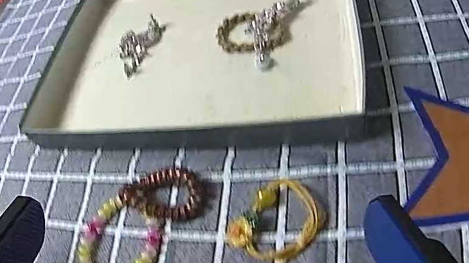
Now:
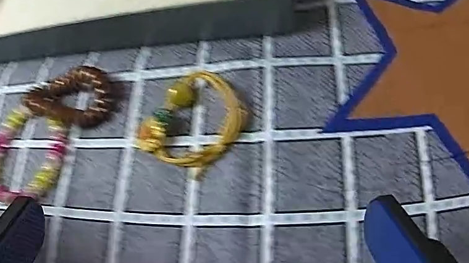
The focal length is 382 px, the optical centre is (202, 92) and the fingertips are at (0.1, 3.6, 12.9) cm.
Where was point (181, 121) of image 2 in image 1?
[267, 220]
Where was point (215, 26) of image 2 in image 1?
[294, 134]
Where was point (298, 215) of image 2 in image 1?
out of view
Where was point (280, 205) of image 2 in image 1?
out of view
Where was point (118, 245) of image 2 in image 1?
out of view
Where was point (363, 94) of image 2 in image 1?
[420, 196]
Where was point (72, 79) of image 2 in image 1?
[163, 176]
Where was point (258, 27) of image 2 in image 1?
[333, 136]
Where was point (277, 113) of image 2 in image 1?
[349, 215]
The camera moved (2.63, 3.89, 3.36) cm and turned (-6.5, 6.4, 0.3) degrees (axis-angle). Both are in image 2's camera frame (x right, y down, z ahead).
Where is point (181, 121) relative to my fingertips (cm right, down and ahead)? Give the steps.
Match in image 1: (267, 220)
Lens distortion: too large to triangulate
Estimated depth: about 20.9 cm
Right of the camera = (x - centre x) * depth / focal length = (181 - 202) * 20.9 / 382 = -1.1 cm
Down from the camera = (y - centre y) * depth / focal length = (121 - 92) * 20.9 / 382 = 1.6 cm
From the fingertips = (right, down, depth) - fingertips = (-1.1, 1.6, 20.9) - (0.1, 3.6, 12.9) = (-1.2, -2.0, 8.0) cm
Would closing now pinch that exact spot? no
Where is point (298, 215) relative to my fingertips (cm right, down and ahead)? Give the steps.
Match in image 1: out of view, so can't triangulate
Estimated depth: about 16.7 cm
Right of the camera: about 4.4 cm
Down from the camera: about 5.7 cm
From the fingertips = (right, down, depth) - fingertips = (4.4, 5.7, 16.7) - (0.1, 3.6, 12.9) = (4.3, 2.1, 3.8) cm
Would closing now pinch that exact spot? no
